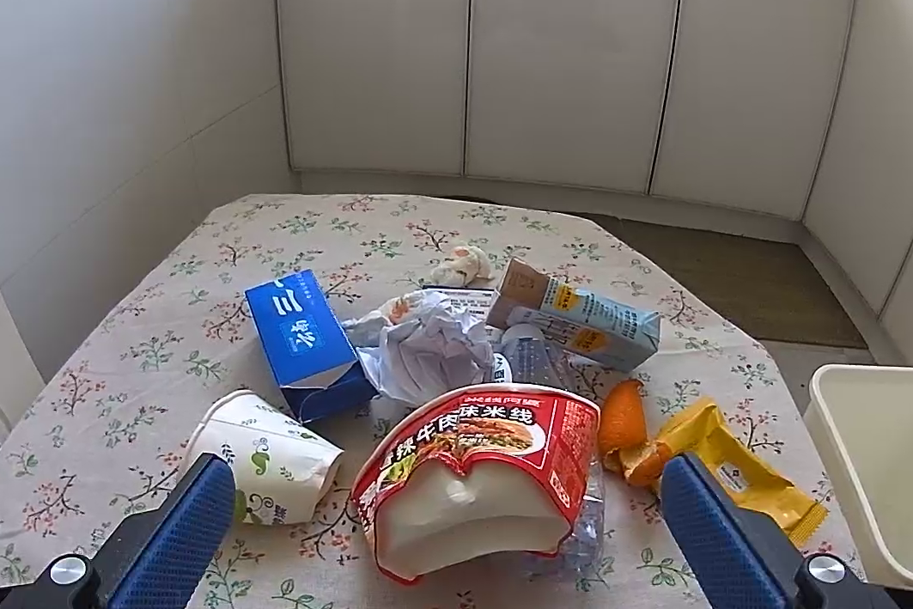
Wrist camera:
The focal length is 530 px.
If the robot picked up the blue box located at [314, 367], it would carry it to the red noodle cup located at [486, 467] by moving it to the right in the frame.
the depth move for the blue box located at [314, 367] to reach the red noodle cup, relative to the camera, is closer
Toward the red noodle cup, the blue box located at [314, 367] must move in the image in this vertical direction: down.
